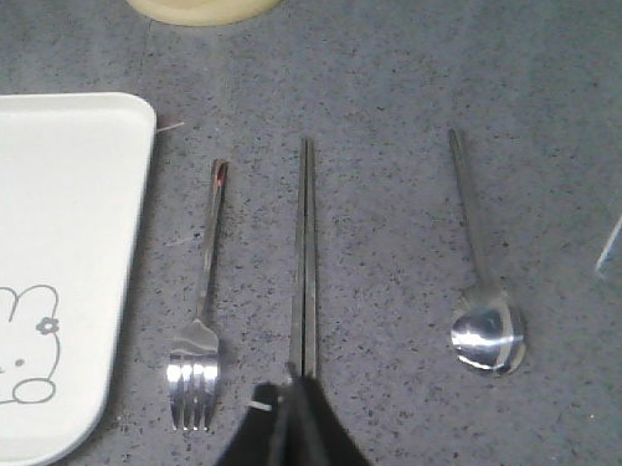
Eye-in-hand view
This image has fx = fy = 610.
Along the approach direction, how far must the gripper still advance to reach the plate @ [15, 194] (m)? 0.279 m
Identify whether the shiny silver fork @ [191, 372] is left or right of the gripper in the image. Left
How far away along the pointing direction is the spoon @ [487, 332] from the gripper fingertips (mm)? 184 mm
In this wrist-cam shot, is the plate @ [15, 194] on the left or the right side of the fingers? Left
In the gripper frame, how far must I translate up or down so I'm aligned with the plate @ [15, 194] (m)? 0.026 m down
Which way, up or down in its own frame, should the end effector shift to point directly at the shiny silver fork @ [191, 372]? Down
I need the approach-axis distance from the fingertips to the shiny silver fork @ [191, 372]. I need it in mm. 169 mm
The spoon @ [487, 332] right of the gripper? Yes
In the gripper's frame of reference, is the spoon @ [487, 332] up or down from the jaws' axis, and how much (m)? 0.073 m down
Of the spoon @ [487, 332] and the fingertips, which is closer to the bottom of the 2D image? The fingertips
